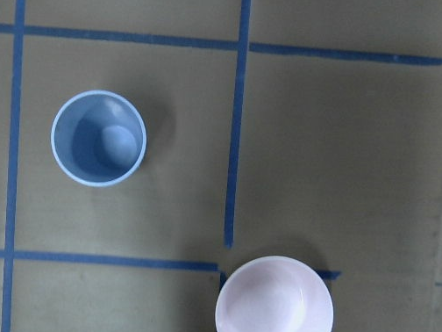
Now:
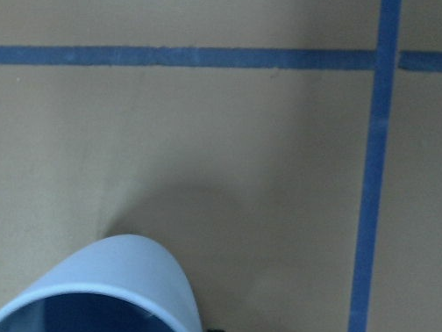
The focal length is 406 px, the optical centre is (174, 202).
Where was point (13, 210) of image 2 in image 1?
[50, 115]
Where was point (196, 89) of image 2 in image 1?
[151, 55]
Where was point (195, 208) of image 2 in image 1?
[149, 116]
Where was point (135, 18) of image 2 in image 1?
[122, 18]
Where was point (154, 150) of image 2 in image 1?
[129, 85]
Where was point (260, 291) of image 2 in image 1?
[181, 162]
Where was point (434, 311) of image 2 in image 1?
[269, 174]
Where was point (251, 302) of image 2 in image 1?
[177, 168]
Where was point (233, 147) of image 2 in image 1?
[169, 85]
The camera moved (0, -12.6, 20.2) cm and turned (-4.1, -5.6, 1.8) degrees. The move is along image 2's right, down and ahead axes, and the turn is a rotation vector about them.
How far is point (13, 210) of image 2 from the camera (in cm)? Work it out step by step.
Same point in image 1: (50, 115)
Lens distortion: small
Without the rotation = (50, 115) rotated by (4.1, 5.6, -1.8) degrees = (87, 90)
Parallax in y = 90 - 210 = -120 px
Pixels from centre = 90 - 202 = -112 px
Depth = (focal length × move down - pixels from centre × move ahead) / parallax = (406 × (-12.6) - (-112) × 20.2) / (-120) = (-5115.6 - (-2262.4)) / (-120) = -2853.2 / (-120) = 23.8 cm
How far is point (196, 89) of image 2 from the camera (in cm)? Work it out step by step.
Same point in image 1: (151, 55)
Lens distortion: small
Without the rotation = (151, 55) rotated by (4.1, 5.6, -1.8) degrees = (185, 22)
Parallax in y = 22 - 89 = -67 px
Pixels from centre = 22 - 202 = -180 px
Depth = (focal length × move down - pixels from centre × move ahead) / parallax = (406 × (-12.6) - (-180) × 20.2) / (-67) = (-5115.6 - (-3636)) / (-67) = -1479.6 / (-67) = 22.1 cm
